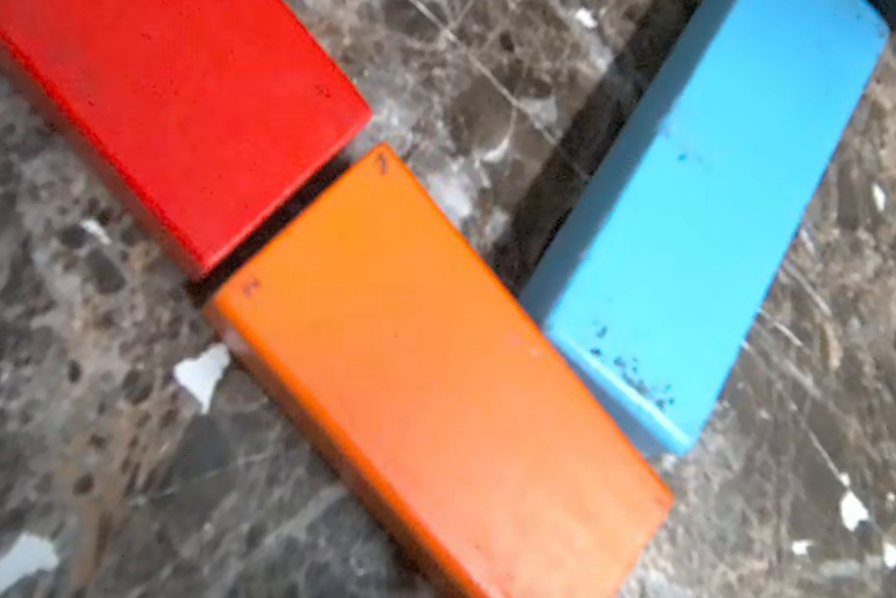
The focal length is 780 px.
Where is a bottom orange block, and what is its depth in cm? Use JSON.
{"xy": [425, 394], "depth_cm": 9.5}
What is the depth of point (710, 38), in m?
0.12
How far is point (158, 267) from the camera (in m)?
0.10
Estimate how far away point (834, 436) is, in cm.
13.7
